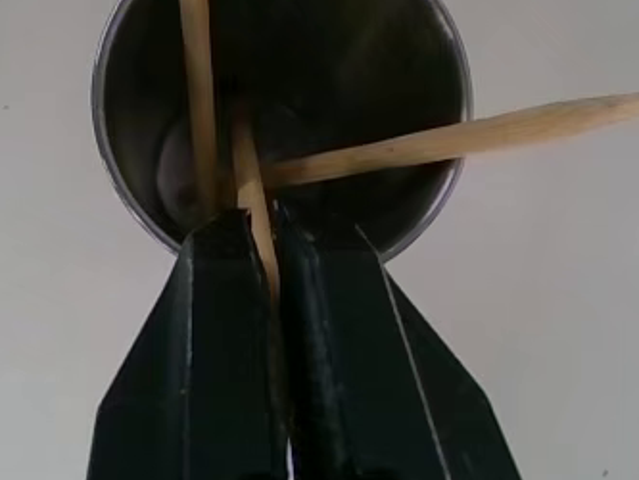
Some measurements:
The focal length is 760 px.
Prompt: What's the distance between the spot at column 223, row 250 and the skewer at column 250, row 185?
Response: about 0.028 metres

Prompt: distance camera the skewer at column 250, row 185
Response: about 0.103 metres

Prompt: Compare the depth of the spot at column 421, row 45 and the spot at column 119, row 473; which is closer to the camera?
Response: the spot at column 119, row 473

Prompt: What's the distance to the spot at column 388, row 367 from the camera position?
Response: about 0.067 metres

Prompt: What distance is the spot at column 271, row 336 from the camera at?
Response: about 0.070 metres

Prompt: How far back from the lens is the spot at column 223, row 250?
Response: about 0.077 metres

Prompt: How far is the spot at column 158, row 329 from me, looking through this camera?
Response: about 0.071 metres

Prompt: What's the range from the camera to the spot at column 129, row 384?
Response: about 0.066 metres

